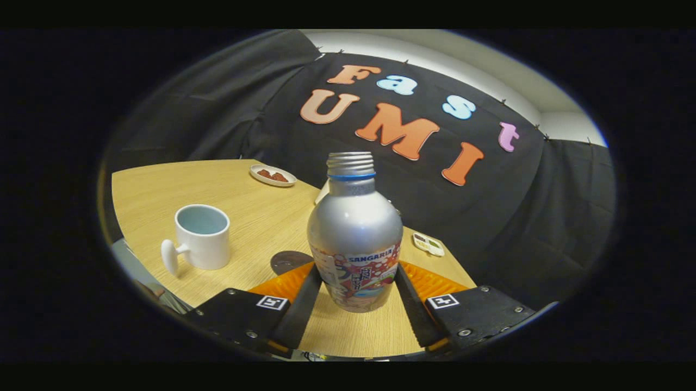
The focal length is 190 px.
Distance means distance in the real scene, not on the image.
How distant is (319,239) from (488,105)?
48.49 inches

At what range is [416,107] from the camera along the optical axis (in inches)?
29.08

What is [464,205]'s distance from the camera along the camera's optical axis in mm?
802

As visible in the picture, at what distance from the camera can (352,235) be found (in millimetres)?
81

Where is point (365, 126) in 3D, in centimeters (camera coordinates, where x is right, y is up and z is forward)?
(1.7, 47.5, 80.8)

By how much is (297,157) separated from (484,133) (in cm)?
103.0

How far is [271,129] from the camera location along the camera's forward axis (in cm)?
90.9

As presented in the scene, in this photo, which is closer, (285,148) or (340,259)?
(340,259)

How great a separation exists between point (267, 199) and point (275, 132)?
0.746 m

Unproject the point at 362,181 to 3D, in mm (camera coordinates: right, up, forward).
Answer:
(0, 12, 84)

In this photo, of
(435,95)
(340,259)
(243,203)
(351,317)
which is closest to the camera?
(340,259)

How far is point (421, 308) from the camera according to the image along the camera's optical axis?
2.57 inches

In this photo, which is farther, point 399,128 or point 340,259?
point 399,128

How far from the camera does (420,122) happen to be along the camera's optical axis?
758mm

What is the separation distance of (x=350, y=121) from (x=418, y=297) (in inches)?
37.20

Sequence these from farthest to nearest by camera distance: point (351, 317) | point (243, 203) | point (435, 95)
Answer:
1. point (435, 95)
2. point (243, 203)
3. point (351, 317)

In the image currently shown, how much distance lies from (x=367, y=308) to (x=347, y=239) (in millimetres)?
94

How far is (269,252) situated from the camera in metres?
0.254

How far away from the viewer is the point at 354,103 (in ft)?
2.568

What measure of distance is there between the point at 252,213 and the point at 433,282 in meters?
0.382

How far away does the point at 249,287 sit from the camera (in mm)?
156

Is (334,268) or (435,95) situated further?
(435,95)

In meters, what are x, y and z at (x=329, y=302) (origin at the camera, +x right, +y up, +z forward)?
(-0.042, -0.172, 0.194)
